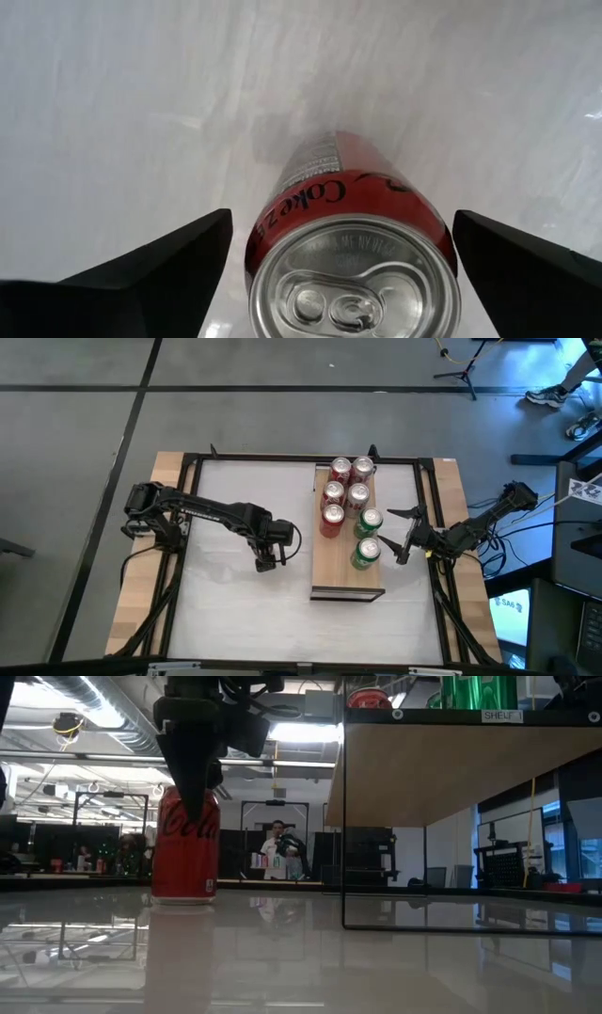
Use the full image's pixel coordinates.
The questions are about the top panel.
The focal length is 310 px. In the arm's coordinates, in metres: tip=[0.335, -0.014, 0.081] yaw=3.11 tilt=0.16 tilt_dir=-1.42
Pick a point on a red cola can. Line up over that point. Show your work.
Red cola can: at (353, 254)
Spot straight below the gripper: (331, 225)
Gap right in the image ≈ 0.004 m
Gap up in the image ≈ 0.003 m
Image right, in the arm's axes = (cos(yaw), sin(yaw)) = (cos(3.11), sin(3.11)) = (-1.000, 0.032)
Image up, in the arm's axes = (-sin(yaw), cos(yaw)) = (-0.032, -1.000)
Move = gap right × image right + gap up × image up = 0.004 × (-1.000, 0.032) + 0.003 × (-0.032, -1.000) = (-0.004, -0.003) m
Goal = tip + move = (0.335, -0.014) + (-0.004, -0.003) = (0.331, -0.017) m
Length of the move = √((-0.004)² + (-0.003)²) = 0.005 m
Lined up before the move (within 0.02 m)? 0.005 < 0.02, so yes
